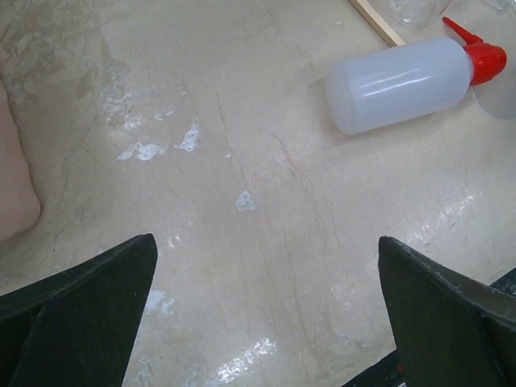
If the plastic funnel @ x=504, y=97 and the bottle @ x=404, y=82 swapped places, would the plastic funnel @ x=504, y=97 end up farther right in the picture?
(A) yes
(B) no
B
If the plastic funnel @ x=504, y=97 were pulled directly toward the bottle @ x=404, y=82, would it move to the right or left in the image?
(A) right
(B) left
B
